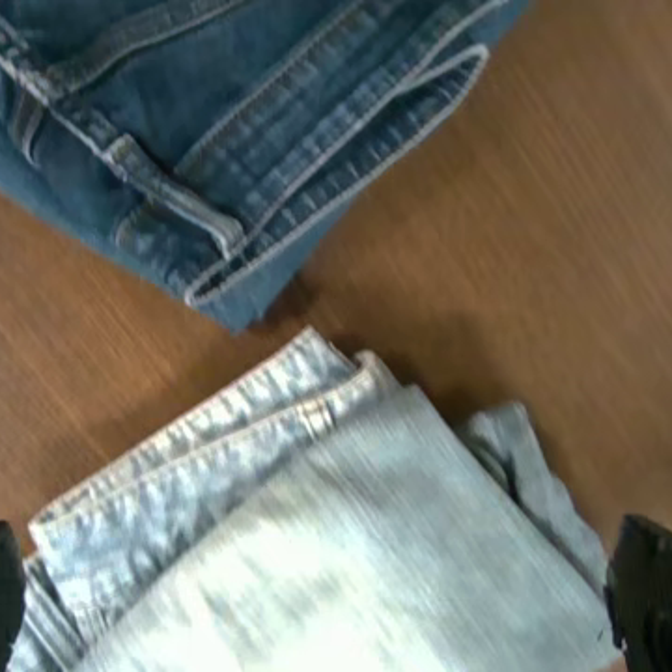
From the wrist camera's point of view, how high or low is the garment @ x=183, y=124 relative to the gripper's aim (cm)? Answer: 4.3cm up in the tool frame.
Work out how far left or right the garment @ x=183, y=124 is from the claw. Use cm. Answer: 5.3cm left to line up with the garment @ x=183, y=124.
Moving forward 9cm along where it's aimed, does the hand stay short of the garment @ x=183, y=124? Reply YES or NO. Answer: YES.
